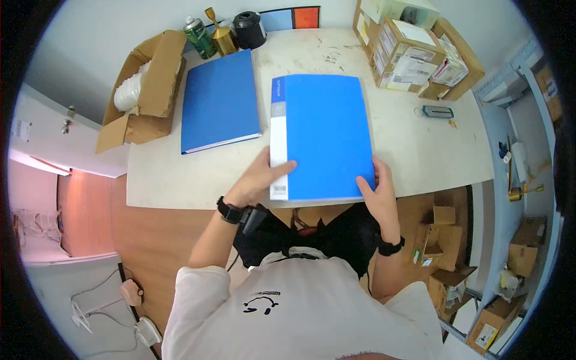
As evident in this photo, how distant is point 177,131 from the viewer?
0.453 m

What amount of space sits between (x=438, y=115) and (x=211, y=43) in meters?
0.757

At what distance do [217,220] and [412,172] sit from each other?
0.466m

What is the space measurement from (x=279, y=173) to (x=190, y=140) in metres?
0.271

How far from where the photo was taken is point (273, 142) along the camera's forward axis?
15.71 inches

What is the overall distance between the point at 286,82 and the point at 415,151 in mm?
380

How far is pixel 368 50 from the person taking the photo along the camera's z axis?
454 mm

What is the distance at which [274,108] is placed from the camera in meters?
0.413

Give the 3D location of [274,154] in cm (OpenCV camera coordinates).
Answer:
(-3.0, -3.6, 38.9)

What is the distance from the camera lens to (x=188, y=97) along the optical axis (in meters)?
0.475

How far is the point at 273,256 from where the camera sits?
1.731ft

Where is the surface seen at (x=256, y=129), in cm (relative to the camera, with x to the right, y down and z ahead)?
(-7.8, -10.5, 44.2)

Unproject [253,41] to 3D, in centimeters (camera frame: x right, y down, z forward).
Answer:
(-11.7, -43.2, 49.1)

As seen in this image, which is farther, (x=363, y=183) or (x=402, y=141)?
(x=402, y=141)

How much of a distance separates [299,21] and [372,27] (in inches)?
11.01

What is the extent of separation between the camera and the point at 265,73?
48.4cm

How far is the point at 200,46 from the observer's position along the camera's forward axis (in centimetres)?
45.4

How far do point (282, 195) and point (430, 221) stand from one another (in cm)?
106.9

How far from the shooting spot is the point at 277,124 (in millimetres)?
403
